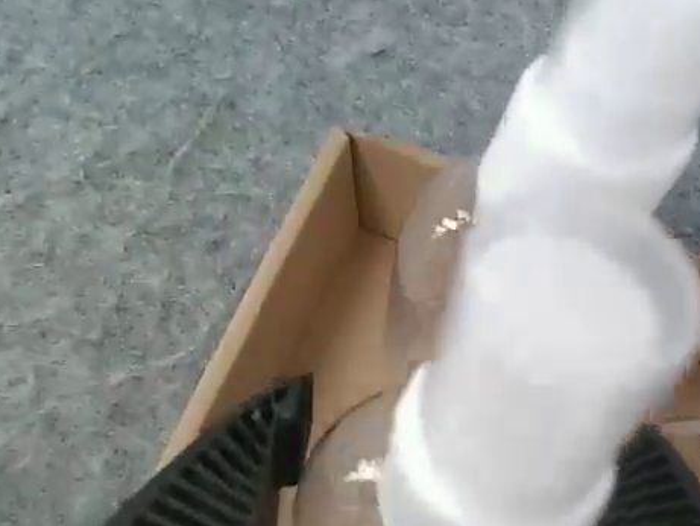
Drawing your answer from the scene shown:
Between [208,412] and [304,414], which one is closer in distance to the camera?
[304,414]

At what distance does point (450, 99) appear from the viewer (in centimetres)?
31.0

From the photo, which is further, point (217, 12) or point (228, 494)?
point (217, 12)

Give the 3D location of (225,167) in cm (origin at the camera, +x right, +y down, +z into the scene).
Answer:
(-5.3, -4.0, 29.8)

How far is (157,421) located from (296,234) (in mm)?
91

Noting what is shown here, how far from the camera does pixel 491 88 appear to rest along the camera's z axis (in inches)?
12.25

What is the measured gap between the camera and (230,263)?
0.276m

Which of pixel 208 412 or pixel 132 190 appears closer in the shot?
pixel 208 412

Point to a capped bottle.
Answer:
(550,318)

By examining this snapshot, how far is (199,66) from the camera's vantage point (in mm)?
322

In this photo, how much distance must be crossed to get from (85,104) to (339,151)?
0.145 metres

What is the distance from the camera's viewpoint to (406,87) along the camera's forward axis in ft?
1.030

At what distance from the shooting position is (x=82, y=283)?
274 millimetres

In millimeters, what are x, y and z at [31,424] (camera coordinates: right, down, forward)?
(-112, 57, 249)

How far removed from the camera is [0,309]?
27.1 centimetres

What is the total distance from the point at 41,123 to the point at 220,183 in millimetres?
86

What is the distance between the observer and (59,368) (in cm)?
25.8

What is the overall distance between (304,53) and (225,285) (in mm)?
120
